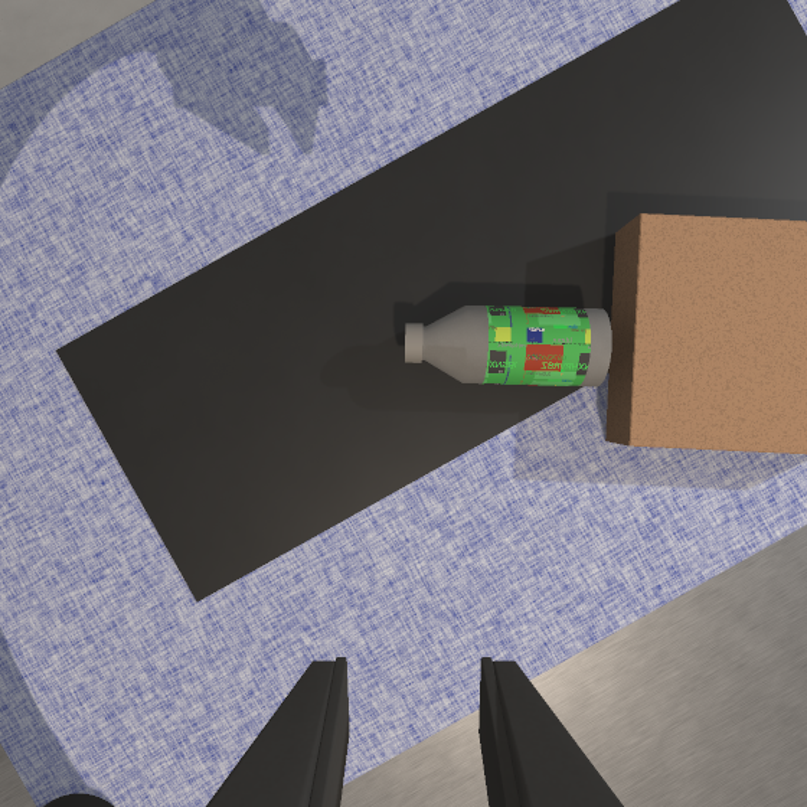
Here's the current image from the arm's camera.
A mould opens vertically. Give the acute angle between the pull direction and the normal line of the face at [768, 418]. 0°
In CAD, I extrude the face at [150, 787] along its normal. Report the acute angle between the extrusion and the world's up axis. 0°
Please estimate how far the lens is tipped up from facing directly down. 0°
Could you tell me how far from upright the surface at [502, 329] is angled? 72°
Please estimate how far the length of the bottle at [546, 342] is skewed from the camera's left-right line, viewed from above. 2°
